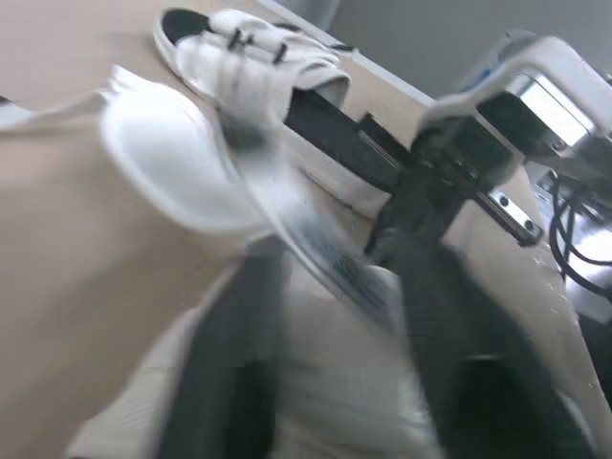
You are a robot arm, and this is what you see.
In this image, the depth of pixel (x=413, y=163) is roughly twenty-two centimetres.
The distance between the camera and pixel (x=460, y=191) comes out to twenty-one centimetres.
The estimated depth of pixel (x=586, y=386) from the camera is twenty-four centimetres.
Seen from the camera, pixel (x=207, y=85) lies at a depth of twenty-eight centimetres.
The distance from the camera to pixel (x=447, y=171) is twenty centimetres.
In the real scene, pixel (x=207, y=85) and pixel (x=288, y=118) are separated by seven centimetres, point to point.
From where the picture was taken, pixel (x=288, y=118) is about twenty-eight centimetres away.
